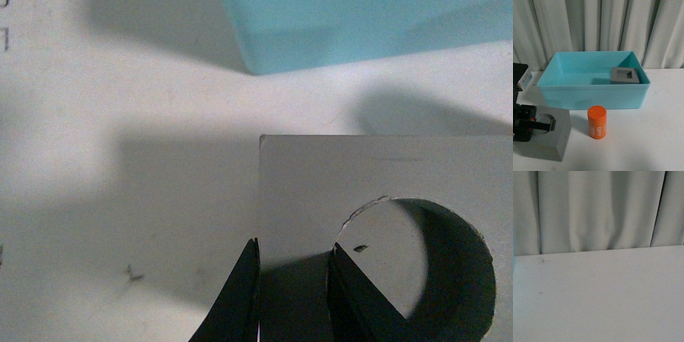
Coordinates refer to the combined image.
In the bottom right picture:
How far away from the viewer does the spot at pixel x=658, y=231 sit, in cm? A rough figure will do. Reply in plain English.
The spot at pixel x=658, y=231 lies at roughly 71 cm from the camera.

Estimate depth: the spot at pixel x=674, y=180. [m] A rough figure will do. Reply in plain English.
The distance from the camera to the spot at pixel x=674, y=180 is 0.62 m.

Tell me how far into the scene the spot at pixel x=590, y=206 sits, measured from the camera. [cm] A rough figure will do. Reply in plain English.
Seen from the camera, the spot at pixel x=590, y=206 lies at a depth of 63 cm.

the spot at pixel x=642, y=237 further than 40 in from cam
no

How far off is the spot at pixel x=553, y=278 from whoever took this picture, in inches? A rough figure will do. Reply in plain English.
Along the camera's viewing axis, the spot at pixel x=553, y=278 is 23 in out.

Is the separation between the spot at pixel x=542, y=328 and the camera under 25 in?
yes

